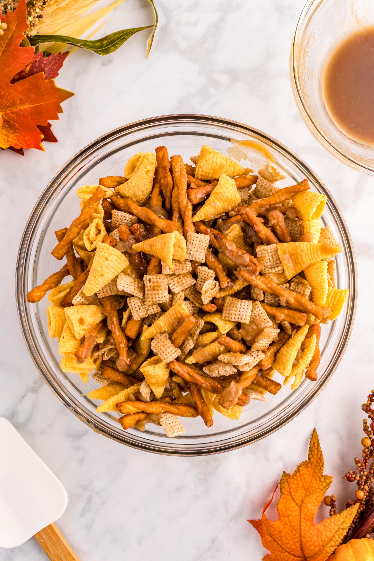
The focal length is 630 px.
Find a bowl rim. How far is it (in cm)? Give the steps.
Pixel: (23, 301)
Edge pixels: (68, 161), (287, 422)
Apparent size = √((287 − 68)² + (422 − 161)²) = 341 px
Physical size ≈ 25.4 cm
Distance from the camera = focal length × physical size ÷ apparent size = 630 × 25.4 ÷ 341 = 46.9 cm
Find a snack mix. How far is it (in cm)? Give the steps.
Pixel: (193, 286)
Edge pixels: (51, 336), (332, 235)
Apparent size = √((332 − 51)² + (336 − 235)²) = 299 px
Physical size ≈ 19.6 cm
Distance from the camera = focal length × physical size ÷ apparent size = 630 × 19.6 ÷ 299 = 41.3 cm
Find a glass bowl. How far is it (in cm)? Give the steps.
Pixel: (66, 210)
Edge pixels: (111, 132), (232, 449)
Apparent size = √((232 − 111)² + (449 − 132)²) = 339 px
Physical size ≈ 25.8 cm
Distance from the camera = focal length × physical size ÷ apparent size = 630 × 25.8 ÷ 339 = 47.9 cm
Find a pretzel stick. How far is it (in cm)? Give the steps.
Pixel: (282, 293)
Edge pixels: (235, 271), (326, 316)
Apparent size = √((326 − 235)² + (316 − 271)²) = 102 px
Physical size ≈ 6.5 cm
Distance from the camera = focal length × physical size ÷ apparent size = 630 × 6.5 ÷ 102 = 40.1 cm
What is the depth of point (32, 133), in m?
0.48
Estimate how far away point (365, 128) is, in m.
0.49
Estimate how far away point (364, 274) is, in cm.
50.6
